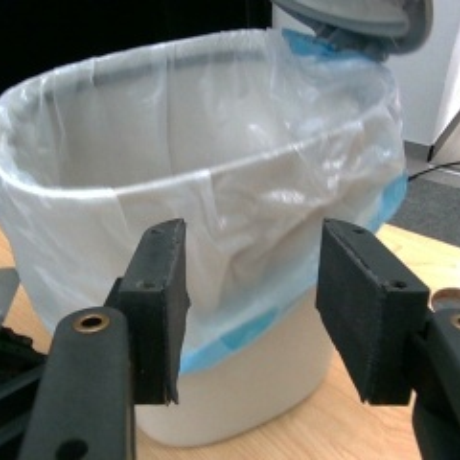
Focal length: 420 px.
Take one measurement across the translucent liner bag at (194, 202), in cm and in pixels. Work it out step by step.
Real size ≈ 18.4 cm
Edges: (11, 245), (404, 155)
Size in pixels = √((404 - 11)² + (245 - 155)²) = 403 px
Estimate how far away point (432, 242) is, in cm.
45.9
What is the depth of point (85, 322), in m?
0.071
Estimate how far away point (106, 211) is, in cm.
15.9
